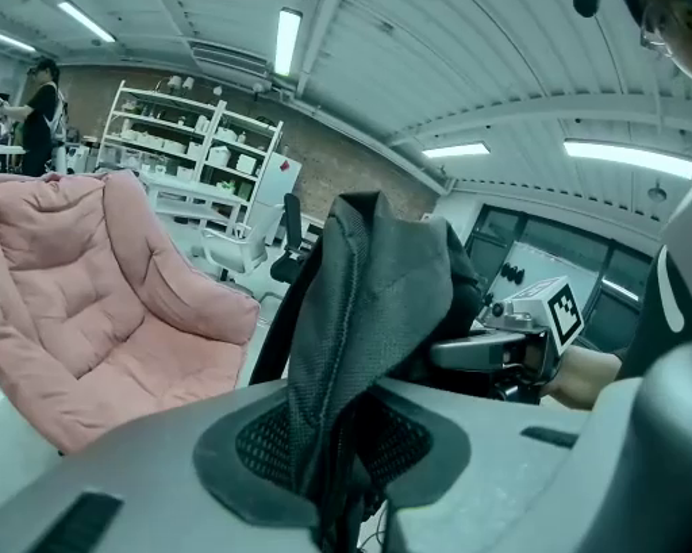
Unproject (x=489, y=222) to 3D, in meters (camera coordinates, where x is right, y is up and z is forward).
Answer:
(3.099, 1.147, 3.889)

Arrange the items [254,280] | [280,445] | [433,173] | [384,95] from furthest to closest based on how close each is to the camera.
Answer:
[433,173] → [384,95] → [254,280] → [280,445]

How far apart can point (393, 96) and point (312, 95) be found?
147.8 centimetres

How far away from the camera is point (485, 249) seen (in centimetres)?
388.0

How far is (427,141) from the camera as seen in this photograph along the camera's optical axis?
318.2cm

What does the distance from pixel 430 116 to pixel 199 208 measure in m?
3.426

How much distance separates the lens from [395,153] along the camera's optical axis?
3778 mm

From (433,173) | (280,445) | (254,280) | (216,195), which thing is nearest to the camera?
(280,445)

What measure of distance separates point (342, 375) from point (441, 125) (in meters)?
3.654

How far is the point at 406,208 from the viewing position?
4.738 m

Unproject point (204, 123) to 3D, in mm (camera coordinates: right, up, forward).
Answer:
(-2207, 2494, 2362)

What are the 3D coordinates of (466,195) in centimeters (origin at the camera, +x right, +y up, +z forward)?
(278.9, 183.9, 420.2)

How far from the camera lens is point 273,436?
7.4cm

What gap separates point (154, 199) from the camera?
0.974 m

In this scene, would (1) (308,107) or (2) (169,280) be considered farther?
(1) (308,107)

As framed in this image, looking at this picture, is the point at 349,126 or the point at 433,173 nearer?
the point at 349,126

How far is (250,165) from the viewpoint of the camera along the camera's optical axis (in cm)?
285.6

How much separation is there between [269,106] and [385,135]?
232.9cm

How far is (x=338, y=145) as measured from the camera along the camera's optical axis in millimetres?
3671

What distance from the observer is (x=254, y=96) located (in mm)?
2655

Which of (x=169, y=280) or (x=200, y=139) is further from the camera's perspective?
(x=200, y=139)

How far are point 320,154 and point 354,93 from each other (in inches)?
51.09

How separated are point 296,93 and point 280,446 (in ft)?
14.256
